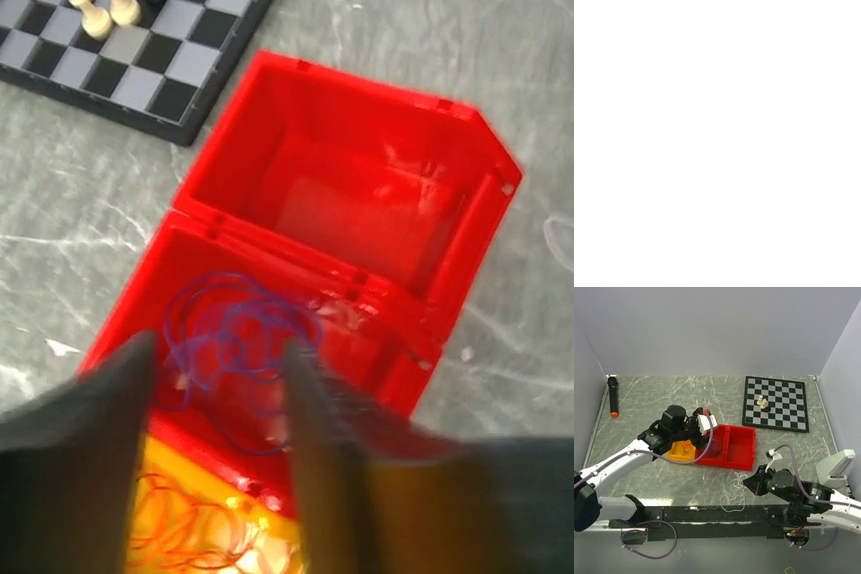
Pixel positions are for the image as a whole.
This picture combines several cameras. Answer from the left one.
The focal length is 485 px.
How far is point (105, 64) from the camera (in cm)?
41.6
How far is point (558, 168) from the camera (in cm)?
32.2
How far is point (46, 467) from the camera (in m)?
0.066
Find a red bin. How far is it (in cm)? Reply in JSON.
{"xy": [339, 86], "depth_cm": 29.2}
